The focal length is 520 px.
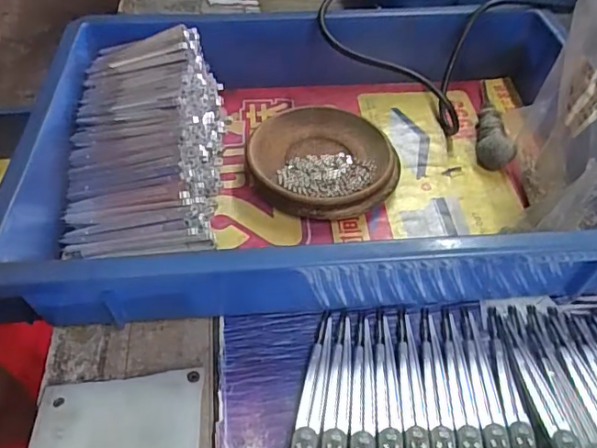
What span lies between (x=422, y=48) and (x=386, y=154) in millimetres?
163

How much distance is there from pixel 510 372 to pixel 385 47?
0.328 meters

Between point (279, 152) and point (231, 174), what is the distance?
45 mm

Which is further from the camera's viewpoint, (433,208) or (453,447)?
(433,208)

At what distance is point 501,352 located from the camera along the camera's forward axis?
32.9 centimetres

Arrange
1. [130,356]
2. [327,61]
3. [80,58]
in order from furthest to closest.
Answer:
[327,61] → [80,58] → [130,356]

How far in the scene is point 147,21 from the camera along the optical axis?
45.0 centimetres

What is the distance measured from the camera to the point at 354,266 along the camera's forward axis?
29.2 cm

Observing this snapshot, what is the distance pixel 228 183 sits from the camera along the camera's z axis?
426 millimetres

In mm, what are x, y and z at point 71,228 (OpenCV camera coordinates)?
(-158, 3, 360)

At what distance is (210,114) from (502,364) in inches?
10.74

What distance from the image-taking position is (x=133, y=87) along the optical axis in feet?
1.332

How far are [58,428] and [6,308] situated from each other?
0.245 meters

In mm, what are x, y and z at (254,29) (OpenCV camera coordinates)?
(-38, -171, 458)

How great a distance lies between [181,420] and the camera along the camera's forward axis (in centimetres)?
29.8

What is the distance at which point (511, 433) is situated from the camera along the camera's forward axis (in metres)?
0.293

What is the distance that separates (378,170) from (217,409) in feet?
0.693

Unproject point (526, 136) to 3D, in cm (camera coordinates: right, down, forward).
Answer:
(19.4, -7.5, 44.1)

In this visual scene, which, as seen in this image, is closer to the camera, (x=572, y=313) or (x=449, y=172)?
(x=572, y=313)

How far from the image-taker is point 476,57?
1.619 ft

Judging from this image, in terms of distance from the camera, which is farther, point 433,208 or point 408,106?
point 408,106

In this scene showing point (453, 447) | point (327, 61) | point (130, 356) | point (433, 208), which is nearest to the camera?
point (453, 447)

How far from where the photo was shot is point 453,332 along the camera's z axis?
13.43 inches
